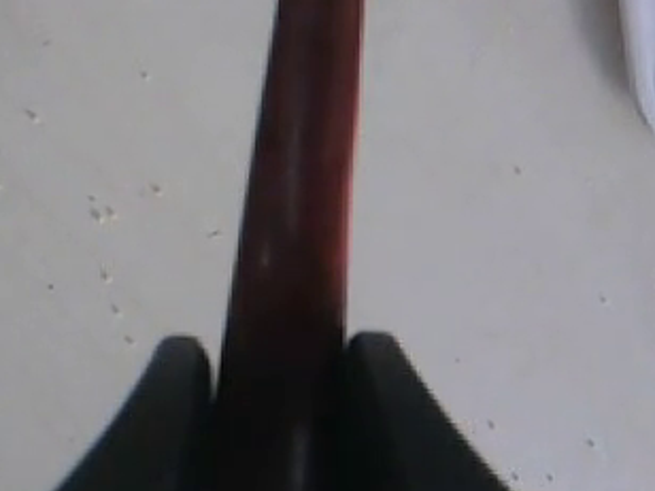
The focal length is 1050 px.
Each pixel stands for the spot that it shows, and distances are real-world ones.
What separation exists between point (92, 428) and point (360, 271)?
89 millimetres

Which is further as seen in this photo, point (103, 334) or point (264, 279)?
point (103, 334)

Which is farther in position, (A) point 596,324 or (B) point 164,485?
(A) point 596,324

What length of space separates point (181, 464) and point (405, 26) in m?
0.232

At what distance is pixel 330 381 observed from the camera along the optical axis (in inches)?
4.39

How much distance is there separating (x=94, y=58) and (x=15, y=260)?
5.6 centimetres

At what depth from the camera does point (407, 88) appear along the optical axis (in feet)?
1.015

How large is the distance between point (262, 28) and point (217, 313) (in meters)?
0.081

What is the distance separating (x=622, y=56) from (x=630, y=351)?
0.103 m

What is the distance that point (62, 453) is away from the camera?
288 millimetres

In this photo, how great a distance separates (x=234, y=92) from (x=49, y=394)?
0.095 metres

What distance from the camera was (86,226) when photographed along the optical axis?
275 millimetres

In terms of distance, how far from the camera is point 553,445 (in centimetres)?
36.8

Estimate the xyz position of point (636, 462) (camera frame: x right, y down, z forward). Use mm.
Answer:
(109, 75, 388)

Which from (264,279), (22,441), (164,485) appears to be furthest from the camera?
(22,441)

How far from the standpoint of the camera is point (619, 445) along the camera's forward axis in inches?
15.04

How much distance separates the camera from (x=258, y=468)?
110 mm

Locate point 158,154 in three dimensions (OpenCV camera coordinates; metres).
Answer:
(-0.045, -0.024, 0.279)

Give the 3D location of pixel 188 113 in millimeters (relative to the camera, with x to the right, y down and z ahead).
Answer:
(-38, -36, 280)

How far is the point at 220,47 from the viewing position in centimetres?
27.9

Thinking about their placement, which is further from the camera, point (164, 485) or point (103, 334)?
point (103, 334)

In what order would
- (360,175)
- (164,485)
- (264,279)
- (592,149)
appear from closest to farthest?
(164,485)
(264,279)
(360,175)
(592,149)

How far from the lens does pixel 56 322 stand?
278 millimetres
